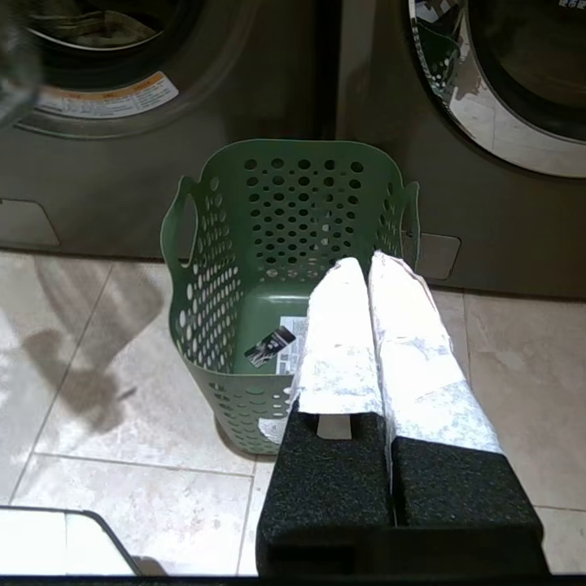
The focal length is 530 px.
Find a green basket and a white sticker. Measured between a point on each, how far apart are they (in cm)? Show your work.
Green basket: pixel (304, 202), depth ≈ 84.5 cm
White sticker: pixel (137, 98), depth ≈ 73.5 cm
Offset in the image plane ≈ 26.3 cm
Depth offset = 84.5 − 73.5 = 11.0 cm
Total distance = √(offset in the image plane² + depth offset²) = √(26.3² + 11.0²) = 28.5 cm
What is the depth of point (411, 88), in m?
0.693
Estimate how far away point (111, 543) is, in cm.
49.1
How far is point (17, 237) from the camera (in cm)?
99.1
